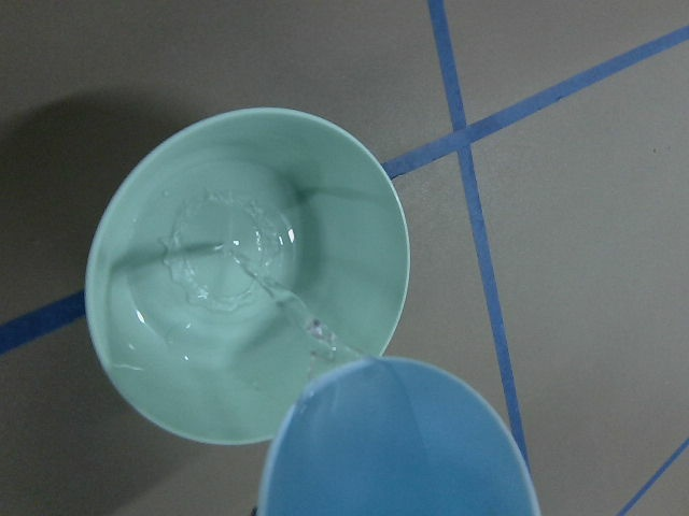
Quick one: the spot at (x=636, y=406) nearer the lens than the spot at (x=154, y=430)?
no
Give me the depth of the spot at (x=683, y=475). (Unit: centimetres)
about 51cm
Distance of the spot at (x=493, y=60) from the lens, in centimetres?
about 27cm
